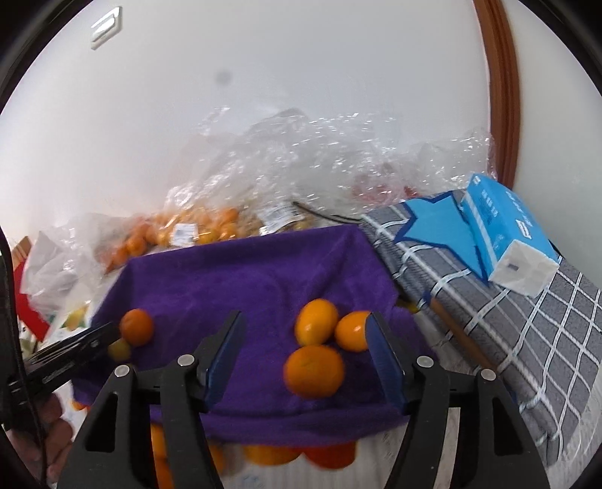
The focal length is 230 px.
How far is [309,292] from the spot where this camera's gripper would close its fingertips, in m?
0.091

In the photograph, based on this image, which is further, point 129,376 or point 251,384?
point 251,384

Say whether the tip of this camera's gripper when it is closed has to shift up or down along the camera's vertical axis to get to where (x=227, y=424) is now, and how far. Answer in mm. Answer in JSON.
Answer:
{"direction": "down", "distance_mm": 67}

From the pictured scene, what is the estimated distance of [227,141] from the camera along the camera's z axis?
0.343m

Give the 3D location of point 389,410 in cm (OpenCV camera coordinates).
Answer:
(4.9, 9.1, 10.8)

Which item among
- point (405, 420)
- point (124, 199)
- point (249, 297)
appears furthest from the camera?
point (124, 199)

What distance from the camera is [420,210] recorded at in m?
0.253

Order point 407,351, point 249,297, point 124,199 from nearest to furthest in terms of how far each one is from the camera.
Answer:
point 407,351 < point 249,297 < point 124,199

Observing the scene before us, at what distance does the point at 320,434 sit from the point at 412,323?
102 mm

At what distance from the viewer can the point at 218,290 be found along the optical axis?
252 mm

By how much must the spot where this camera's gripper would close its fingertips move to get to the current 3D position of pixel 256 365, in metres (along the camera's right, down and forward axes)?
(-0.042, 0.055, 0.045)

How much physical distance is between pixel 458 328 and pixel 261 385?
6.38 inches

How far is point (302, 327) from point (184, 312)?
5.54 inches

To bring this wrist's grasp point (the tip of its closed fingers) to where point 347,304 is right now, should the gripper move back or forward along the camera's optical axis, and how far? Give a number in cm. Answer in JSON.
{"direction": "forward", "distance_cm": 8.1}

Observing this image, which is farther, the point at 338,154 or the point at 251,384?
the point at 338,154

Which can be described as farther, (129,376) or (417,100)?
(417,100)

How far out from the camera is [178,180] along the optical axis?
37.1 centimetres

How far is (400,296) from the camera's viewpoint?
22.4 centimetres

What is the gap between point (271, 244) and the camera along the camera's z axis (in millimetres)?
268

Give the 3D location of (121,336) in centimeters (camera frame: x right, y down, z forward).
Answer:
(-19.6, 8.7, 17.7)

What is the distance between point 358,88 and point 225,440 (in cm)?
48.3

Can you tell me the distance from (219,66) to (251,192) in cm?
23.8

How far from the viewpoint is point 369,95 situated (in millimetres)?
319

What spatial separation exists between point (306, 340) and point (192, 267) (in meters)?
0.186

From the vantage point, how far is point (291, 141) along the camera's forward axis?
0.334 meters

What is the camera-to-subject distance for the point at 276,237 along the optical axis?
268mm

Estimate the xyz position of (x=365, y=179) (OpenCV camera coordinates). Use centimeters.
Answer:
(9.4, -12.0, 34.3)
